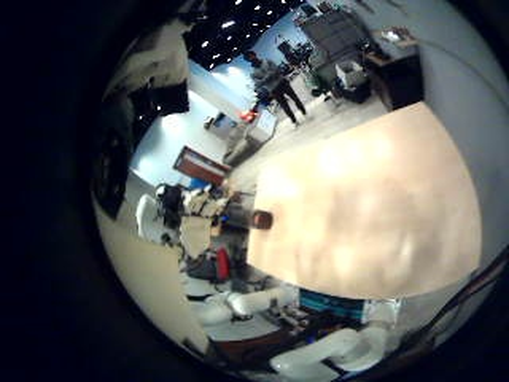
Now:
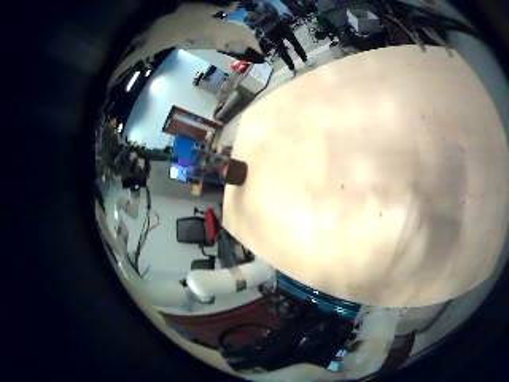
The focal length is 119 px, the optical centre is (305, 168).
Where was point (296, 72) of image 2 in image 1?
[298, 125]
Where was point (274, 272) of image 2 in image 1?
[298, 293]
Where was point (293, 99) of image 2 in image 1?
[304, 168]
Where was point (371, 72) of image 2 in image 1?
[353, 151]
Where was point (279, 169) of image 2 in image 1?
[299, 218]
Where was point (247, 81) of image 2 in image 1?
[255, 132]
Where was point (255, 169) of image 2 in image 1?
[280, 218]
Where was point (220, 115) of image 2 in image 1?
[229, 160]
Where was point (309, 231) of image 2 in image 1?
[323, 255]
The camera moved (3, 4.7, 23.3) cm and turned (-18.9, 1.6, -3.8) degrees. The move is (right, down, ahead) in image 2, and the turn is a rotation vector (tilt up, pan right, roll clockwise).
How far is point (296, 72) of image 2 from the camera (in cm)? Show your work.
Same point in image 1: (298, 125)
Lens distortion: too large to triangulate
Estimated depth ≈ 182.2 cm
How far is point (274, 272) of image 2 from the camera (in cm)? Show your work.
Same point in image 1: (298, 293)
Lens distortion: too large to triangulate
Estimated depth ≈ 35.6 cm
